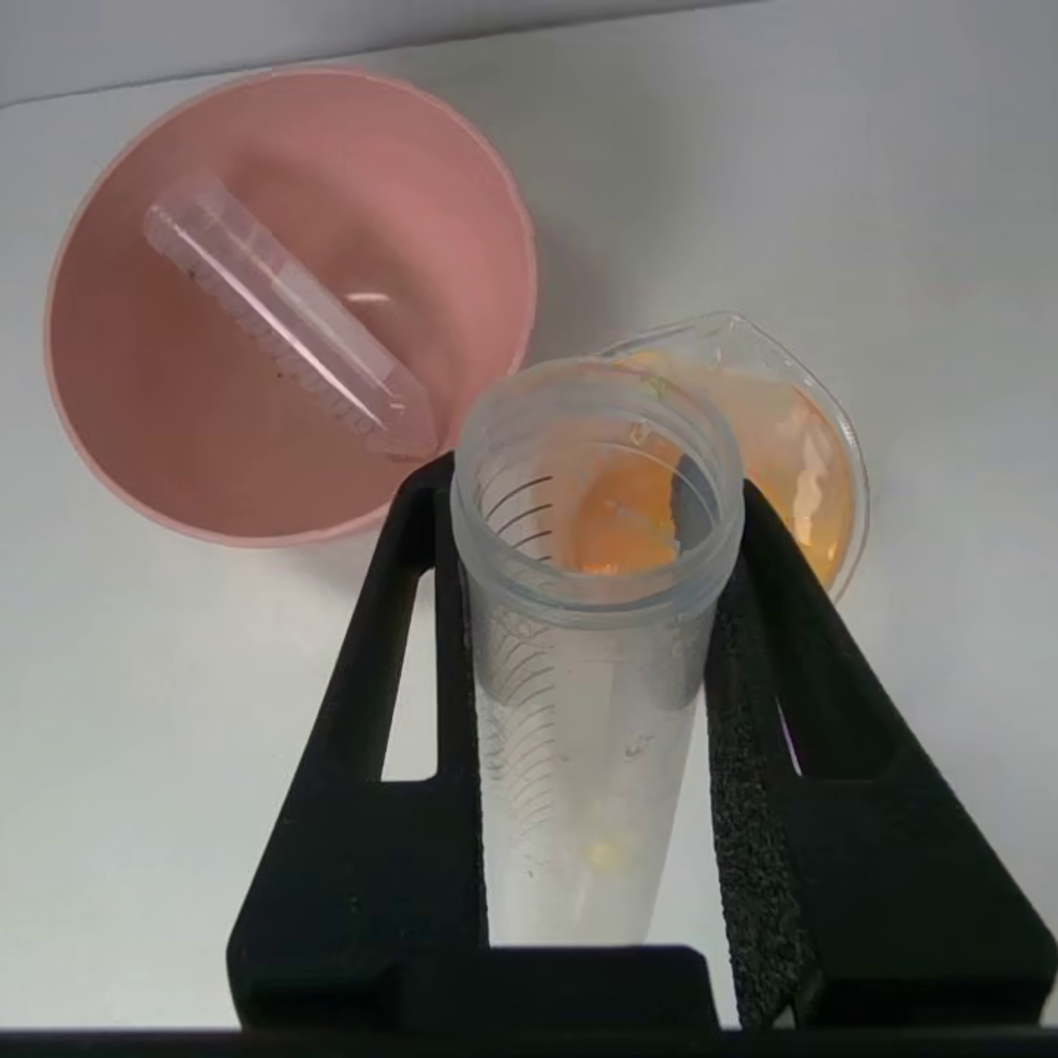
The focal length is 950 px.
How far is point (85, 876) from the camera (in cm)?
33.2
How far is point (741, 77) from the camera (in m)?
0.351
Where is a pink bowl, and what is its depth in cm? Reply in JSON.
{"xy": [347, 156], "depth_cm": 31.4}
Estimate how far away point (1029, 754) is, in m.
0.291
